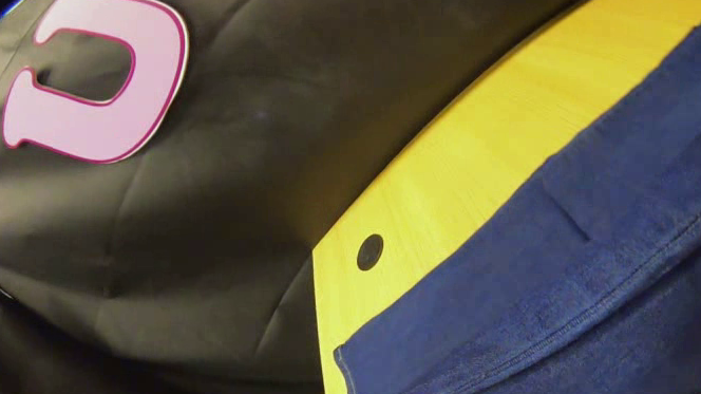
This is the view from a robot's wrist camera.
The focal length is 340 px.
Operator: hey which is further back, the pale wooden table seen at column 476, row 150 or the spot at column 294, row 151
Options: the pale wooden table seen at column 476, row 150 | the spot at column 294, row 151
Robot: the spot at column 294, row 151
Operator: What's the 3D distance the pale wooden table seen at column 476, row 150 to the spot at column 310, row 188?
Options: 29.3 cm | 14.9 cm | 57.6 cm
Robot: 29.3 cm
Operator: So how far away from us is the spot at column 242, row 337 in this picture?
Options: 43.2 cm | 27.3 cm | 68.6 cm | 17.2 cm
Robot: 68.6 cm
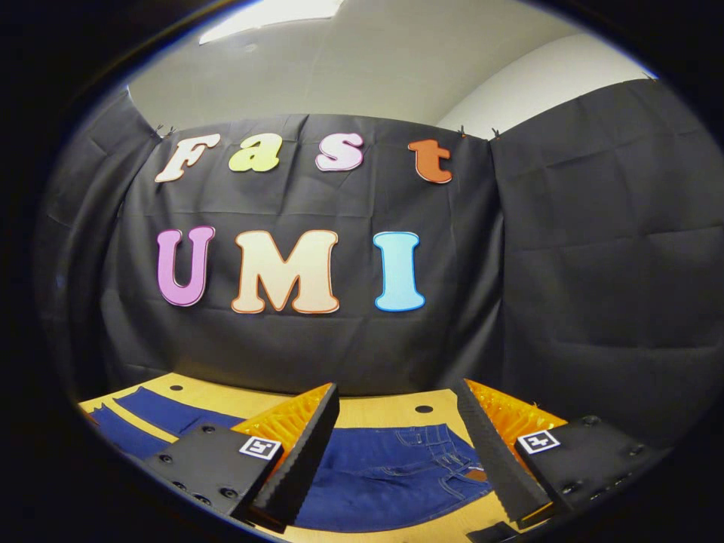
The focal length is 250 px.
Operator: hey which is further back, the bench seen at column 374, row 411 or the spot at column 518, row 169
Options: the bench seen at column 374, row 411 | the spot at column 518, row 169
Robot: the spot at column 518, row 169
Operator: What's the 3D distance the bench seen at column 374, row 411 to the black cloth wall seen at column 593, row 264?
Options: 20.1 cm | 82.2 cm | 10.0 cm | 40.7 cm
Robot: 82.2 cm
Operator: So how far away from us is the black cloth wall seen at column 593, row 264 in this picture?
Options: 11.5 cm | 23.0 cm | 46.1 cm | 92.2 cm
Robot: 46.1 cm
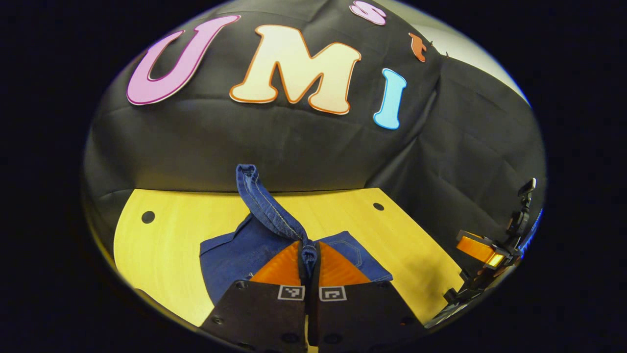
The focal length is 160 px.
Operator: hey which is further back, the spot at column 228, row 275 or the yellow wooden table seen at column 196, row 220
Options: the spot at column 228, row 275 | the yellow wooden table seen at column 196, row 220
Robot: the yellow wooden table seen at column 196, row 220
Operator: What's the 3D distance the spot at column 205, row 84 to the yellow wooden table seen at column 196, row 220?
Options: 39.9 cm | 18.7 cm
Robot: 39.9 cm
Operator: So how far away from us is the black cloth wall seen at column 293, row 142 in this picture?
Options: 43.5 cm | 82.6 cm
Robot: 43.5 cm
